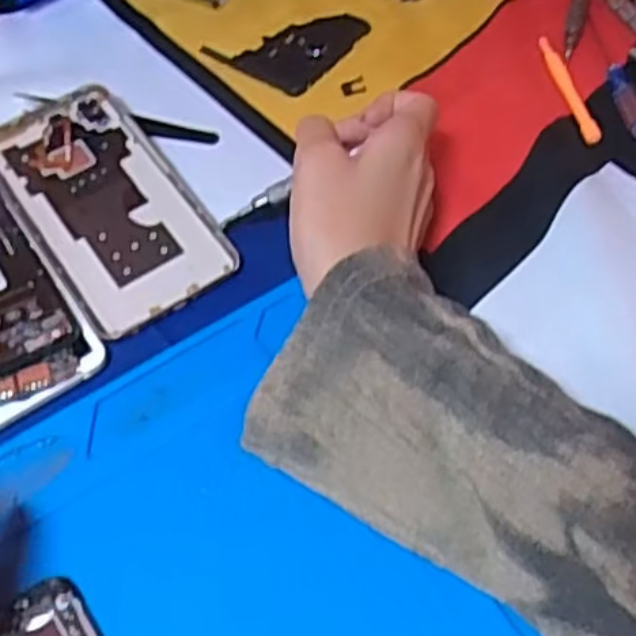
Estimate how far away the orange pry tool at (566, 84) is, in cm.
47.1
